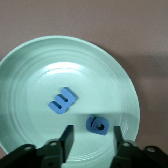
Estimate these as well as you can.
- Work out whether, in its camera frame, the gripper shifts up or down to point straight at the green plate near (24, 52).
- Up.
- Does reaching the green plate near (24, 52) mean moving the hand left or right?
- Left.
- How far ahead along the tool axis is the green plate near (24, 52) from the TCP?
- 1.3 cm.
